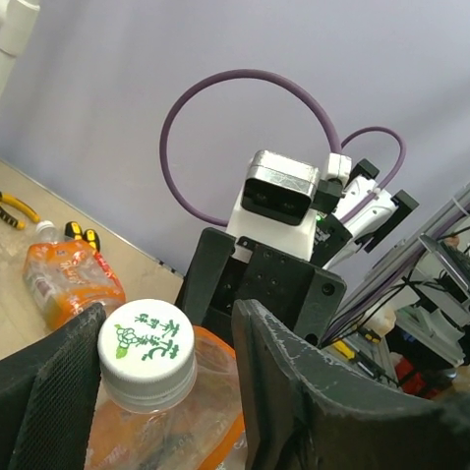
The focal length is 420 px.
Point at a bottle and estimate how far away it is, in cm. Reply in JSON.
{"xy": [69, 277], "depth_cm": 60.7}
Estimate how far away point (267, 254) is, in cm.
26.7
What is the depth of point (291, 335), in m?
0.106
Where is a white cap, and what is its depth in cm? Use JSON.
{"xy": [147, 336], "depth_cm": 12.3}
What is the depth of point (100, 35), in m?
0.735
